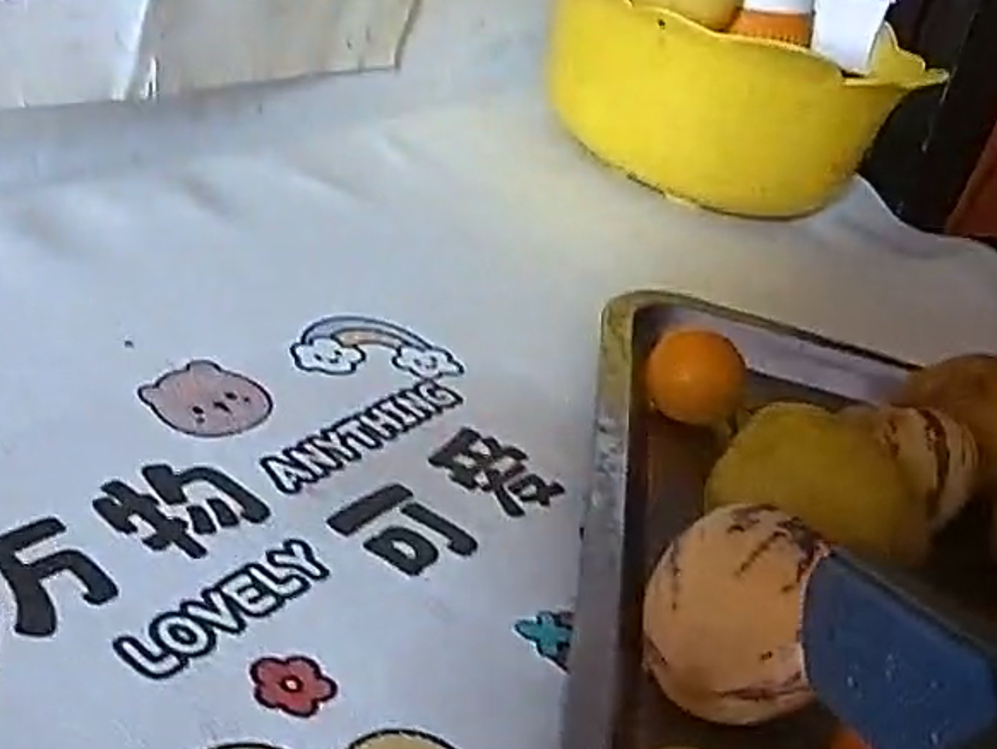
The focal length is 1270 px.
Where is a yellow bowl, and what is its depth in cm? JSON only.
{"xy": [732, 124], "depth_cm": 56.3}
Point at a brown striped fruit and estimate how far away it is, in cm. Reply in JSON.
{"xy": [723, 604], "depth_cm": 26.8}
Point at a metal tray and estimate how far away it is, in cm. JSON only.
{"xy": [638, 487], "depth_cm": 36.4}
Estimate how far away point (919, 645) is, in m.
0.105
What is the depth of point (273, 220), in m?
0.473
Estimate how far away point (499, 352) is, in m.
0.431
